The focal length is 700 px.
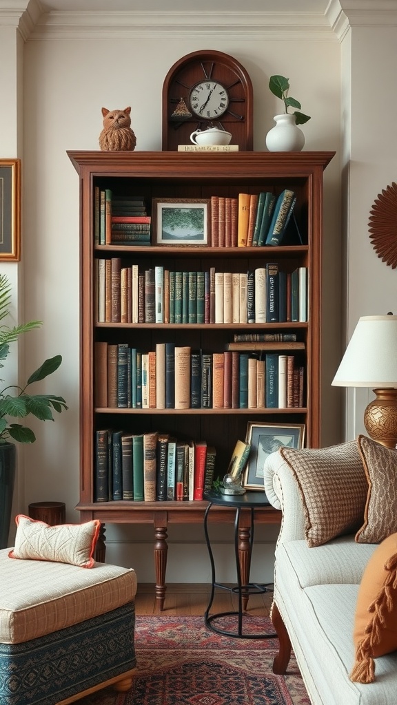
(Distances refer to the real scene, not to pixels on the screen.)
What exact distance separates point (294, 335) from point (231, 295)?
351 millimetres

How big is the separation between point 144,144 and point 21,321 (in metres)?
1.09

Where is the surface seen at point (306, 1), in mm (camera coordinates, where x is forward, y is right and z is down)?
(3377, 524, -1704)

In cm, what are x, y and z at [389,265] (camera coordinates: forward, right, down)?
(336, 92, -42)

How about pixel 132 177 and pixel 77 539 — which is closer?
pixel 77 539

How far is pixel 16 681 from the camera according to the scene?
1.99 m

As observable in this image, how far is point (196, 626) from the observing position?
2.98 m

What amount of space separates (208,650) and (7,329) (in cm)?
177

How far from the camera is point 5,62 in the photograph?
341 centimetres

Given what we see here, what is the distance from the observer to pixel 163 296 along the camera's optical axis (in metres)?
3.23

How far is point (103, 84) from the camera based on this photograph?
355 centimetres

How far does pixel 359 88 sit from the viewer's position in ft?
11.0

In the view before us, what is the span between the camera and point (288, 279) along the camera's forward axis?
325cm

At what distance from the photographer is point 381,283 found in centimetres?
336

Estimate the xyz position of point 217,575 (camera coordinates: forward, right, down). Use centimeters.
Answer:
(353, 10, 114)

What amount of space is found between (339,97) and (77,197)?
4.70 feet

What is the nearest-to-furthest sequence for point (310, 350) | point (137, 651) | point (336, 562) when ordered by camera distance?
point (336, 562)
point (137, 651)
point (310, 350)

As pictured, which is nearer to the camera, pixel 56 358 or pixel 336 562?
pixel 336 562

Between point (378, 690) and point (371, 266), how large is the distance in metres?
2.35

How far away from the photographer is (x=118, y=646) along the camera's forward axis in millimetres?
2332

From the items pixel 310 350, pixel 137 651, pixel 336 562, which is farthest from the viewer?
pixel 310 350

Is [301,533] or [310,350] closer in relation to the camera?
[301,533]

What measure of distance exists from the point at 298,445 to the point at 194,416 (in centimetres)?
58
